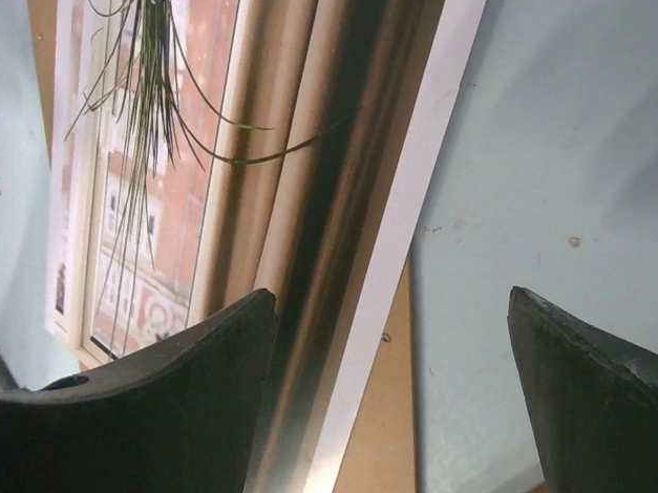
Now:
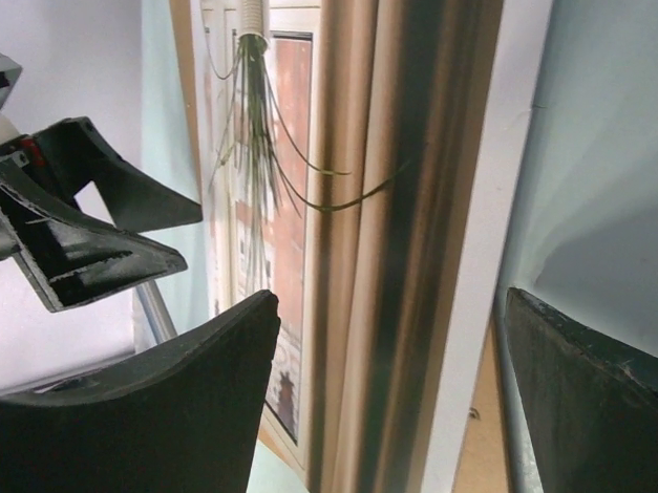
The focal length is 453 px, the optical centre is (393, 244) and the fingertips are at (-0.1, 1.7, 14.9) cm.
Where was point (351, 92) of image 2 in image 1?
[282, 54]
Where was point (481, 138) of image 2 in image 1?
[414, 107]
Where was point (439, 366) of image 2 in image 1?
[354, 302]
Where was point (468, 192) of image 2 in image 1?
[398, 150]
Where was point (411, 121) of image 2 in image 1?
[346, 86]
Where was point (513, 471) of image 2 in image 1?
[416, 381]
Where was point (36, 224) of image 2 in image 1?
out of view
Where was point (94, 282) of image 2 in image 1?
out of view
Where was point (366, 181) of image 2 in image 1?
[291, 137]
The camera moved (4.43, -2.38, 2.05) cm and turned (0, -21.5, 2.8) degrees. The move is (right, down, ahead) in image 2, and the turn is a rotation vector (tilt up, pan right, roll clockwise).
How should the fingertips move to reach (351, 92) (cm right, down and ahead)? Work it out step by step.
Match in image 1: (282, 54)
Lens distortion: small
Corrected for the turn = (282, 54) rotated by (0, 21.5, -2.8) degrees = (445, 60)
Shift in x = 445 − 351 = 94 px
Pixels from centre = 445 − 393 = 52 px
Depth = (focal length × move right − pixels from centre × move ahead) ÷ shift = (453 × 4.43 − 52 × 2.05) ÷ 94 = (2006.79 − 106.6) ÷ 94 = 1900.19 ÷ 94 = 20.2 cm
Right of the camera = (x − centre x) × depth ÷ focal length = (351 − 393) × 20.2 ÷ 453 = -1.9 cm
Down from the camera = (y − centre y) × depth ÷ focal length = (92 − 244) × 20.2 ÷ 453 = -6.8 cm
Offset = (right, down, depth) − fingertips = (-1.9, -6.8, 20.2) − (-0.1, 1.7, 14.9) = (-1.8, -8.5, 5.3) cm
If I closed now, would that point be between the fingertips? no
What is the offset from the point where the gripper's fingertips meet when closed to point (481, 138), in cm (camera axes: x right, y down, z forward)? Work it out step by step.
Match in image 1: (414, 107)
Lens distortion: small
Corrected for the turn = (414, 107) rotated by (0, 21.5, -2.8) degrees = (588, 89)
Shift in x = 588 − 481 = 107 px
Pixels from centre = 588 − 393 = 195 px
Depth = (focal length × move right − pixels from centre × move ahead) ÷ shift = (453 × 4.43 − 195 × 2.05) ÷ 107 = (2006.79 − 399.75) ÷ 107 = 1607.04 ÷ 107 = 15.0 cm
Right of the camera = (x − centre x) × depth ÷ focal length = (481 − 393) × 15.0 ÷ 453 = 2.9 cm
Down from the camera = (y − centre y) × depth ÷ focal length = (138 − 244) × 15.0 ÷ 453 = -3.5 cm
Offset = (right, down, depth) − fingertips = (2.9, -3.5, 15.0) − (-0.1, 1.7, 14.9) = (3.0, -5.2, 0.1) cm
If I closed now, would that point be between the fingertips? no
